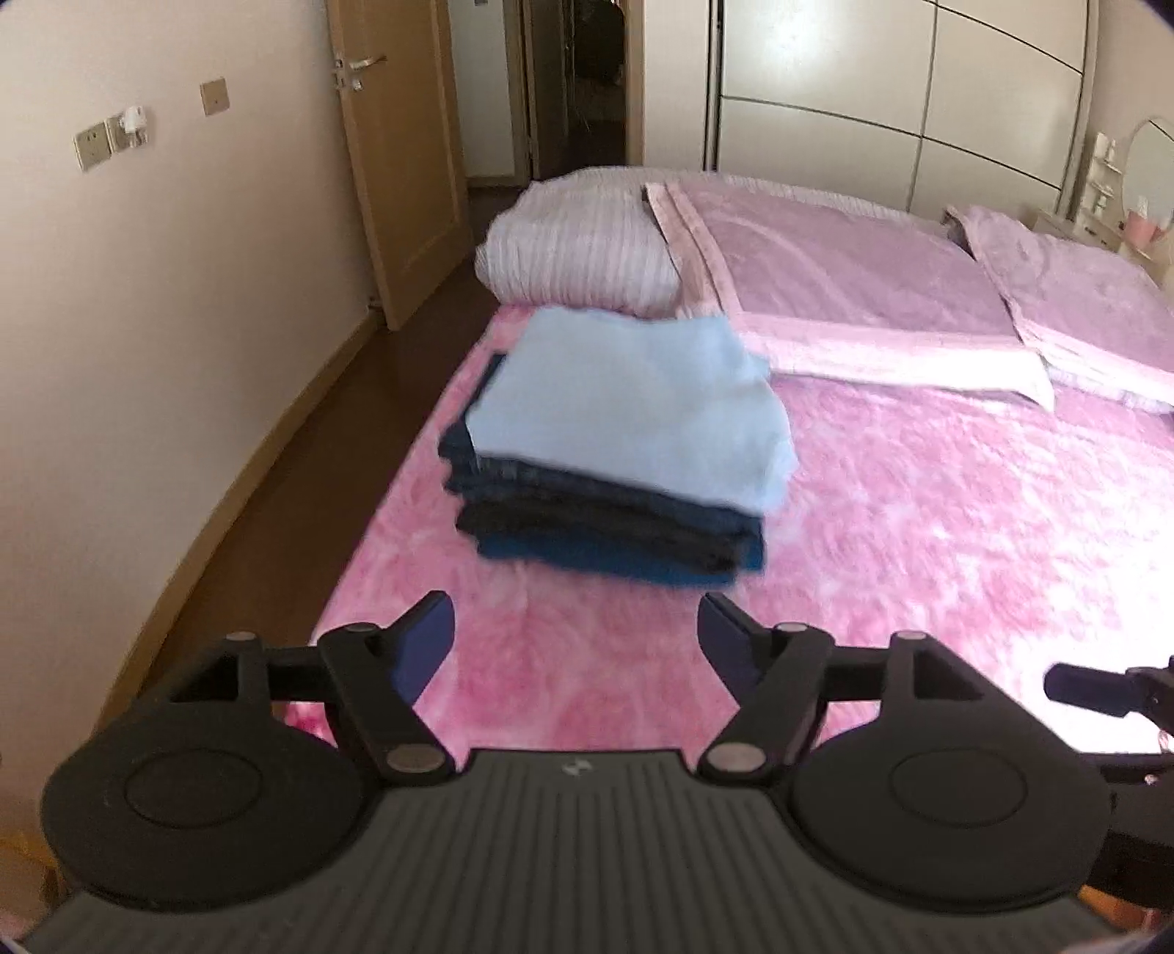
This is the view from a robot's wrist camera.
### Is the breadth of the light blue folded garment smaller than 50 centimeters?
yes

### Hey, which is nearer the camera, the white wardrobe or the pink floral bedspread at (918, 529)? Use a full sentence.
In the depth comparison of the white wardrobe and the pink floral bedspread, the closer one is the pink floral bedspread.

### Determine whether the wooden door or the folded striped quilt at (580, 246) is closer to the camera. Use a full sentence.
Between the wooden door and the folded striped quilt, the one closer to the camera is the folded striped quilt.

